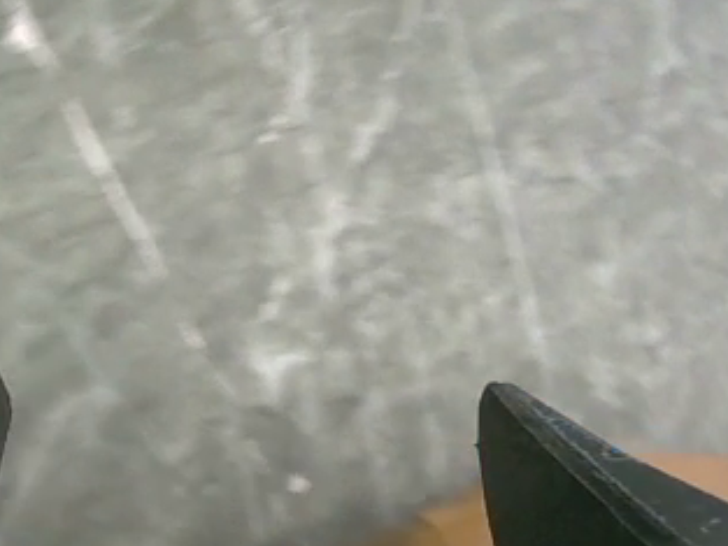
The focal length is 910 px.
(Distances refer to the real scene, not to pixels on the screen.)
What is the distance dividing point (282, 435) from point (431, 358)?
0.078 metres

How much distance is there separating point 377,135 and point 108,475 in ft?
0.590

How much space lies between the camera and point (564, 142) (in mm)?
454

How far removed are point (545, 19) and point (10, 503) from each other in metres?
0.372

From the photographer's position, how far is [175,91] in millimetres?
301

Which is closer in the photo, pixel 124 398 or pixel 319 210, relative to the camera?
pixel 124 398

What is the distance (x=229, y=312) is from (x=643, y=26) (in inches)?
14.81

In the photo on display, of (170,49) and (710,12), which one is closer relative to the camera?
(170,49)

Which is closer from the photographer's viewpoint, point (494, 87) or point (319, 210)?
point (319, 210)

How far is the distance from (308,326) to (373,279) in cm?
3.9

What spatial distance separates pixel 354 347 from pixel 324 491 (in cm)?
5.3

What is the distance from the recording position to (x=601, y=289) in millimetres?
432

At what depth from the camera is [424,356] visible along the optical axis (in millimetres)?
338

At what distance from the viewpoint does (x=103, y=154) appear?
0.274 meters

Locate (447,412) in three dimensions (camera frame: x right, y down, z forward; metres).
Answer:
(0.030, 0.051, 0.338)

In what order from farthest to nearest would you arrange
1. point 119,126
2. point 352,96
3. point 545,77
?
point 545,77 → point 352,96 → point 119,126

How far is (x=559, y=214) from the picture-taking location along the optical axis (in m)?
0.430

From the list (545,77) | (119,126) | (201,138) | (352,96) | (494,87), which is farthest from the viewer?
(545,77)

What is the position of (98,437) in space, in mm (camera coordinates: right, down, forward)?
(-73, 45, 242)

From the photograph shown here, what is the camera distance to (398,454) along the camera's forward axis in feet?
1.032

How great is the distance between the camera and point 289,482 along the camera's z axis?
280 mm

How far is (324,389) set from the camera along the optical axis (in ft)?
0.989

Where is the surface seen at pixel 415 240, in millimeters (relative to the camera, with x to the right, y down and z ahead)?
(19, -12, 357)
